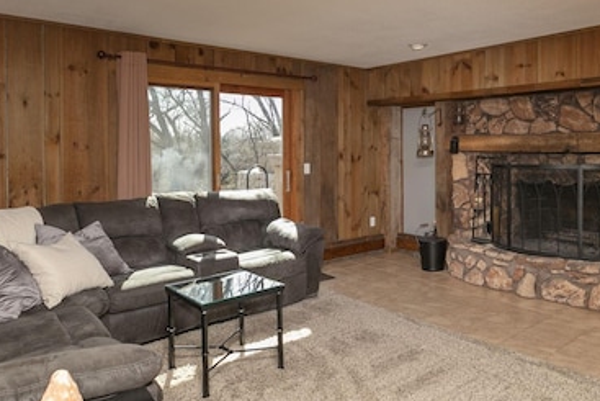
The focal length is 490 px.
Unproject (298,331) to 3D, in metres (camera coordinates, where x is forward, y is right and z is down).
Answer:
(3.73, 0.01, 0.95)

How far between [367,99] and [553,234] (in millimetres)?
2891

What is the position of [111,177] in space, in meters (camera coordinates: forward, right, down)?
(4.69, -1.64, -0.22)

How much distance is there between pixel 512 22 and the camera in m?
3.67

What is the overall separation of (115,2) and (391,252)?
4302 millimetres

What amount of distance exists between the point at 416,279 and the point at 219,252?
2.11 meters

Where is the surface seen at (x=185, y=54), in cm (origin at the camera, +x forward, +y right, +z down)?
(492, -109, -143)

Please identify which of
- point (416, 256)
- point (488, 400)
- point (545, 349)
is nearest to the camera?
point (488, 400)

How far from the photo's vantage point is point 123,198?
181 inches

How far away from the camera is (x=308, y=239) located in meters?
4.50

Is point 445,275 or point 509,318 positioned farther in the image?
point 445,275

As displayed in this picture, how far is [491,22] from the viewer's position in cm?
370

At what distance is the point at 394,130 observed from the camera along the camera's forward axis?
21.1 ft

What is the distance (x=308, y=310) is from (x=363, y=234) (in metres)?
2.41

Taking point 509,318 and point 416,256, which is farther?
point 416,256

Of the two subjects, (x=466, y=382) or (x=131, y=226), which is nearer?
(x=466, y=382)

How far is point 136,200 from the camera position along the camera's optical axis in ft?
14.5

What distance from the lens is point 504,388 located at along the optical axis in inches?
106

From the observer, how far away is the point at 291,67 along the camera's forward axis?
560 cm

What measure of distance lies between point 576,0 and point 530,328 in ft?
7.87

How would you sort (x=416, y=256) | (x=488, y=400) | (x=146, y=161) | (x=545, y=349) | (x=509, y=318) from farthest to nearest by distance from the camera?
(x=416, y=256) > (x=146, y=161) > (x=509, y=318) > (x=545, y=349) > (x=488, y=400)

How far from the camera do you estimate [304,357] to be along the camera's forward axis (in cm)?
327

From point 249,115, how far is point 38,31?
2055mm
